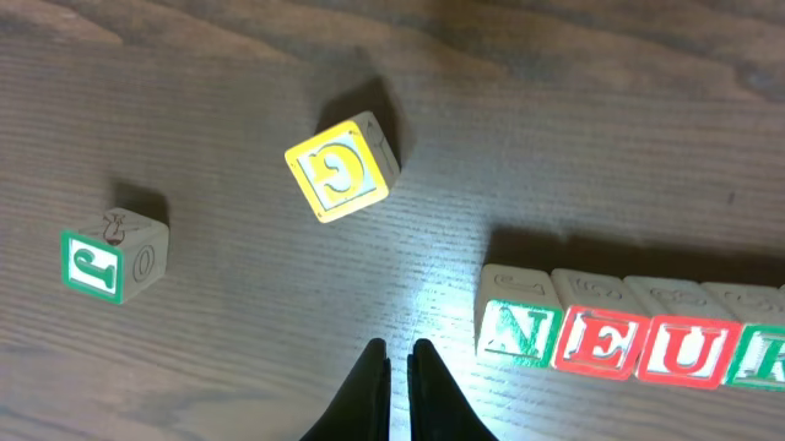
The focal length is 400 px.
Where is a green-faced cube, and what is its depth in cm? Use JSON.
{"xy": [113, 249], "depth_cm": 17.0}
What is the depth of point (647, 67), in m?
0.143
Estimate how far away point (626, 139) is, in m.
0.152
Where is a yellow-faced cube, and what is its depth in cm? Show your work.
Location: (341, 163)
Edge pixels: (326, 130), (364, 206)
Size in pixels = √((364 - 326)² + (206 - 130)²) = 85 px
Physical size ≈ 3.0 cm
Distance from the camera = focal length × physical size / size in pixels = 400 × 3.0 / 85 = 14.1 cm
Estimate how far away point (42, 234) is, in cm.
21.3
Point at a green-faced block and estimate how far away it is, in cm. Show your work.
Location: (753, 301)
Edge pixels: (744, 286), (744, 386)
Size in pixels = 386 - 286 = 100 px
Physical size ≈ 3.9 cm
Distance from the camera = focal length × physical size / size in pixels = 400 × 3.9 / 100 = 15.6 cm
